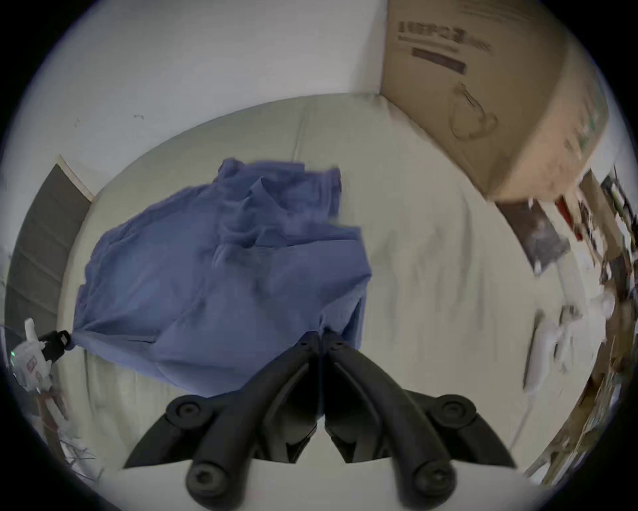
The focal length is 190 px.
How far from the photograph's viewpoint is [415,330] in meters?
0.18

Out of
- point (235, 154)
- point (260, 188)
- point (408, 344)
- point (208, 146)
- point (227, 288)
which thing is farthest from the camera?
point (208, 146)

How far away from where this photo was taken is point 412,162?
301mm

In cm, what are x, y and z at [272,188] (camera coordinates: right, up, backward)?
(-6.3, 9.1, -24.1)

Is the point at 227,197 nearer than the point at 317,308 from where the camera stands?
No

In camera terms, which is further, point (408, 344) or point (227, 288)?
point (227, 288)

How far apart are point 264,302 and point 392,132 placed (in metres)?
0.44

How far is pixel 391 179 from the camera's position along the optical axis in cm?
27.7

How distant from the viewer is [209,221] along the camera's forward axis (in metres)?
0.23

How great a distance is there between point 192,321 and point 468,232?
0.39 meters

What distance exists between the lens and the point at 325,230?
217 mm

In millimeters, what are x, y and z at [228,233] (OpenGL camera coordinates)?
(-115, 29, -221)

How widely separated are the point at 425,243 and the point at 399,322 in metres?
0.11

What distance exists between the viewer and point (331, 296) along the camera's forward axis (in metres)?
0.18

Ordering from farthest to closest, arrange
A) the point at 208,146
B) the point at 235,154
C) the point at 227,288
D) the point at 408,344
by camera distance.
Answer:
the point at 208,146 → the point at 235,154 → the point at 227,288 → the point at 408,344

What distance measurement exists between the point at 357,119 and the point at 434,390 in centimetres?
54.1

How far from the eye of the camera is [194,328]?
17.6 centimetres

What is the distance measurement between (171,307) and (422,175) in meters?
0.44

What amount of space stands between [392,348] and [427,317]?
2.10 inches

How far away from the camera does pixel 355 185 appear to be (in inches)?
10.70

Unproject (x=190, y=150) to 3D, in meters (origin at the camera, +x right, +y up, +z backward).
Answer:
(-0.349, 0.288, -0.385)

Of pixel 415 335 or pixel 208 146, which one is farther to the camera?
pixel 208 146

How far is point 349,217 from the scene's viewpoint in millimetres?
245
